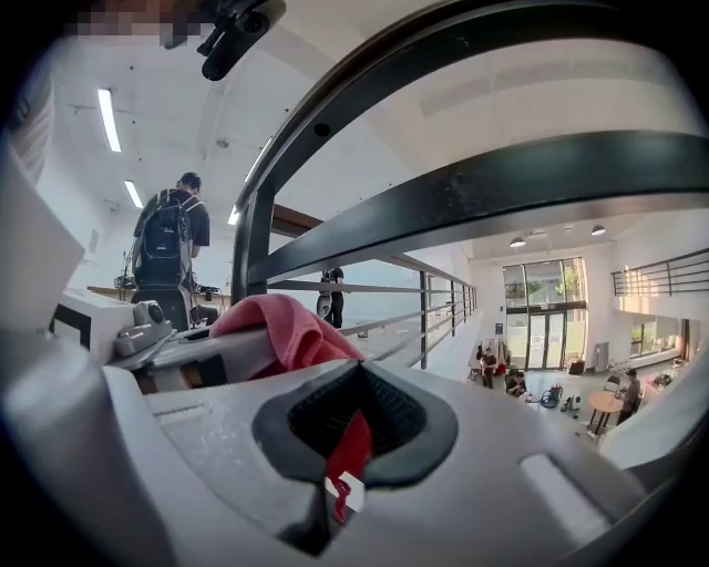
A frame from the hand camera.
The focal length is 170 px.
3D distance between point x=213, y=295 and point x=456, y=341 - 2.64 metres.
point x=299, y=226 depth estimate - 0.52 metres.
point x=213, y=295 depth (from camera) - 0.98 metres.
point x=476, y=348 range from camera - 5.34 metres.
point x=456, y=341 vs point x=295, y=334 farther - Point x=456, y=341.
camera range to point x=437, y=260 - 4.29 metres.
point x=499, y=329 distance from viewpoint - 5.06 metres.
estimated 3D distance, point x=476, y=348 to point x=437, y=260 - 4.03 metres.
